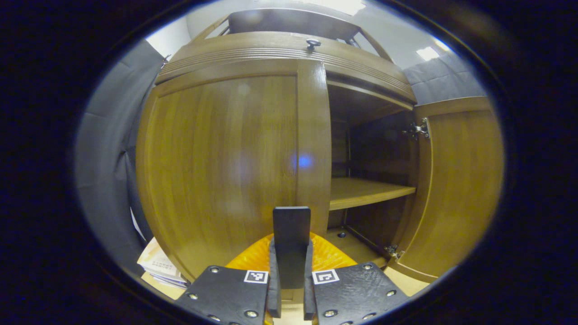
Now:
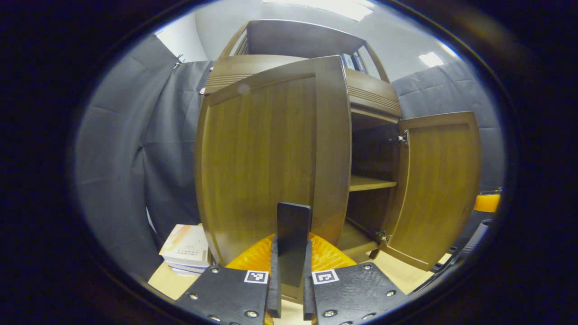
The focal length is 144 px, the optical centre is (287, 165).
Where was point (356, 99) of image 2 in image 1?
[362, 75]
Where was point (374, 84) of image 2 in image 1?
[378, 62]
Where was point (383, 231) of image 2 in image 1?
[394, 246]
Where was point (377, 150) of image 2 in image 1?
[388, 146]
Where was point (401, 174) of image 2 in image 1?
[421, 176]
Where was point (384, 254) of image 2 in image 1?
[393, 271]
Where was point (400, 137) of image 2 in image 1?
[418, 127]
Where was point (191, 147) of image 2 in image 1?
hidden
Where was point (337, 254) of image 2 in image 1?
on the gripper
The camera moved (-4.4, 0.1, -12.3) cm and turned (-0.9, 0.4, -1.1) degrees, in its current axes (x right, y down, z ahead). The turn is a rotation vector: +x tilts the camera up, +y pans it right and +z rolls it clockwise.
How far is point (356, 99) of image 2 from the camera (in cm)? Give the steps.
In image 1: (362, 75)
Lens distortion: too large to triangulate
Depth ≈ 32.3 cm
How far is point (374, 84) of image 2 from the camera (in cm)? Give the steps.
In image 1: (378, 62)
Lens distortion: too large to triangulate
Depth ≈ 33.6 cm
